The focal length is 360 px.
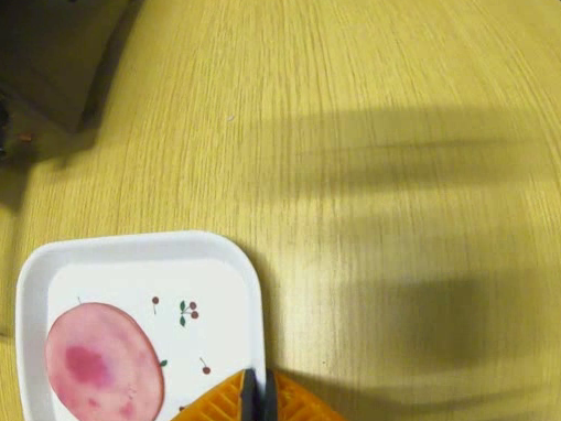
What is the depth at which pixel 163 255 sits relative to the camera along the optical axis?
161 millimetres

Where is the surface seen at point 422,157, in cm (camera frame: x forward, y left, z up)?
(15.4, -6.6, 2.9)

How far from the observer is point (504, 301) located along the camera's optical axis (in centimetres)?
12.3

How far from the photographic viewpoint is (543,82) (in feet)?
0.51

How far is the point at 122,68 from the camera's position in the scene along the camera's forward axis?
0.24 metres

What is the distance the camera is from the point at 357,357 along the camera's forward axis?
0.427 ft

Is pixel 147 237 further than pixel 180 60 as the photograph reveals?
No

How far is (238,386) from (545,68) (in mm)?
261

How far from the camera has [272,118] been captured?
18.1cm

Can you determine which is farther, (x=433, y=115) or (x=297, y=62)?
(x=297, y=62)

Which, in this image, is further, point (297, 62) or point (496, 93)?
point (297, 62)

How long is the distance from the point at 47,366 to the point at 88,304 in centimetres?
5.7

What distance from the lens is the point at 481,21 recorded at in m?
0.18

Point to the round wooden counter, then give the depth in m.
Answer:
(437, 160), 0.151 m

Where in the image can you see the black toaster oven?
(18, 6)

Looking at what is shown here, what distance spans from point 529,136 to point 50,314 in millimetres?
287

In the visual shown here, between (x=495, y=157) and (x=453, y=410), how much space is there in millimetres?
132

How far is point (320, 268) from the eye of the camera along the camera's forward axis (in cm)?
14.8

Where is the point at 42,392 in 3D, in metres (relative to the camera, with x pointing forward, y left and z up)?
(0.144, 0.139, -0.120)

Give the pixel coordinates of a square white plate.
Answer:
[216, 265]
